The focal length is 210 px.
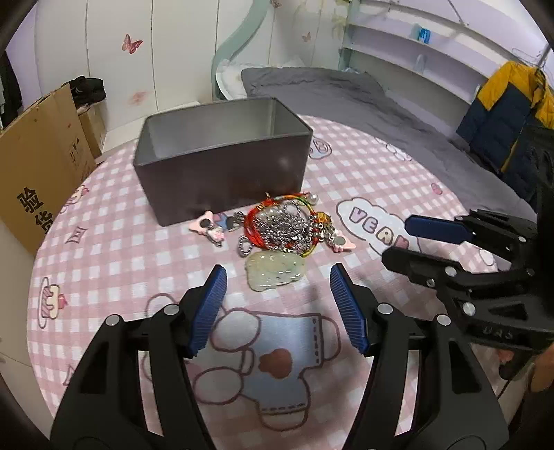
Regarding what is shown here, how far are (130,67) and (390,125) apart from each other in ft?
4.683

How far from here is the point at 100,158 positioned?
0.757 meters

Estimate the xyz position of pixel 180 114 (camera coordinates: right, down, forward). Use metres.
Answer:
(-0.101, -0.102, 0.186)

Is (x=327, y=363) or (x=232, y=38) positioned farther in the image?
(x=232, y=38)

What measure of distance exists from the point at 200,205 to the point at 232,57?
1368mm

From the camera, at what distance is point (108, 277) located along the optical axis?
129 mm

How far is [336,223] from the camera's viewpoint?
19.0cm

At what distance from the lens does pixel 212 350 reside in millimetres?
111

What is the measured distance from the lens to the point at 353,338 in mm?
73

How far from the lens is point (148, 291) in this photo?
12.9 cm

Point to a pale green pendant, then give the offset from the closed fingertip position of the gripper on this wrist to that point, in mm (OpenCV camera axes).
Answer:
(275,270), offset (-2, 5, 18)

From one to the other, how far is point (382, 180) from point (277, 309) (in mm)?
198

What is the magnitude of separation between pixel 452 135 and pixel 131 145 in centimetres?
164.8

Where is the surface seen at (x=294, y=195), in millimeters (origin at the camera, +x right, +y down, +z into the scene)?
(14, -17, 202)

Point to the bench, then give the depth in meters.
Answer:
(121, 277), 0.131 meters

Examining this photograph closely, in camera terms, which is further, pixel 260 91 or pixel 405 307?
pixel 260 91

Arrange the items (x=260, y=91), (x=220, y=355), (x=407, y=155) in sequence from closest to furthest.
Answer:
(x=220, y=355)
(x=407, y=155)
(x=260, y=91)

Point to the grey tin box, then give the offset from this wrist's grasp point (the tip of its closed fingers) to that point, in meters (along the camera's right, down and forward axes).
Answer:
[222, 173], offset (-0.043, -0.065, 0.026)

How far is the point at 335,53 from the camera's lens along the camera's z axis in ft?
4.653

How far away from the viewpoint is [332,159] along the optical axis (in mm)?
260
